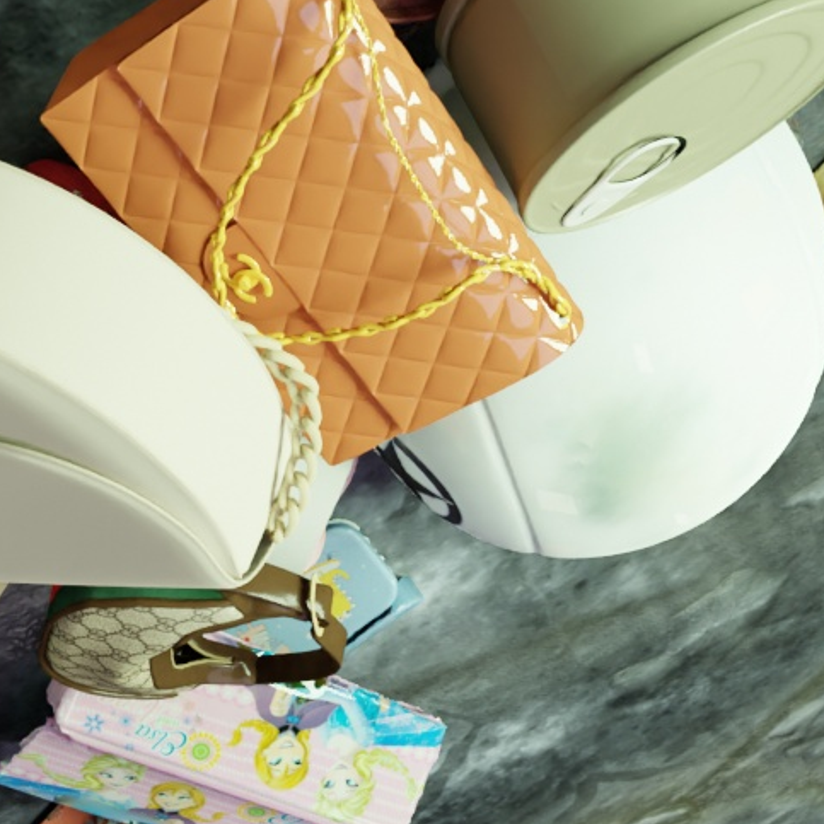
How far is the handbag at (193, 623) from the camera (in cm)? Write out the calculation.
Edge pixels: (39, 651), (342, 621)
Real span ~ 14.0 cm
Span in the image = sqrt((342 - 39)**2 + (651 - 621)**2) = 304 px
Focal length ~ 1570 px
Depth = focal length * real span / span in the image = 1570 * 14.0 / 304 = 72.3 cm
